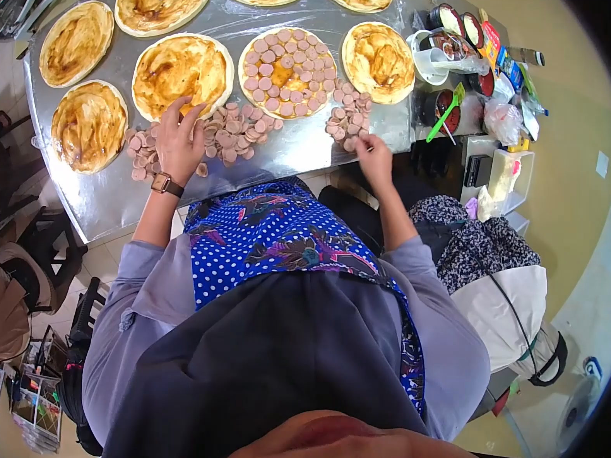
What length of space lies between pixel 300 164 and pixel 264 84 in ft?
0.654

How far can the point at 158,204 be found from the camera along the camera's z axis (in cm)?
31.9

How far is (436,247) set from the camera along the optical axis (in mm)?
613

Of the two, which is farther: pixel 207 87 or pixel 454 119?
pixel 454 119

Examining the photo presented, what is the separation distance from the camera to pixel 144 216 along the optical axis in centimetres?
31.5

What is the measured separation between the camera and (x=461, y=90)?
526 millimetres

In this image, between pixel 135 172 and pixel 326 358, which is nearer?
pixel 326 358

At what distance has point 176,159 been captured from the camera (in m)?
0.323

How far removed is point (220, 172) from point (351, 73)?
0.364 m

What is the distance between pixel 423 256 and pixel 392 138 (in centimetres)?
31.9

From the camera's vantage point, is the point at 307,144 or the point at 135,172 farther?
the point at 307,144

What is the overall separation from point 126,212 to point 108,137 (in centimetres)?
18.1

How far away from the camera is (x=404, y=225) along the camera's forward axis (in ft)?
1.422

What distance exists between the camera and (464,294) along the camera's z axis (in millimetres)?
507

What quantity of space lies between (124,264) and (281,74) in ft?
1.497

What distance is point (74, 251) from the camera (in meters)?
0.992

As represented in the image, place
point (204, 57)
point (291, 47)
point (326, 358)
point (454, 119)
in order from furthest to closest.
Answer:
point (454, 119), point (291, 47), point (204, 57), point (326, 358)

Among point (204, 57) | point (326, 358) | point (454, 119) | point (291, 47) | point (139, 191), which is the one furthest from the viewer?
point (454, 119)

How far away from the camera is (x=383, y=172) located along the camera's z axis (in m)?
0.455

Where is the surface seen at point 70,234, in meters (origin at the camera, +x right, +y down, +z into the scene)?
(-1.369, 0.038, 0.877)

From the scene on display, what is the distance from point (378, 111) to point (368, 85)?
72 mm

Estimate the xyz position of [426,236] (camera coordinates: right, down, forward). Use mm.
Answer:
(340, 21, 605)

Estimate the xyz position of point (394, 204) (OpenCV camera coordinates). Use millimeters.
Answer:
(174, -46, 438)
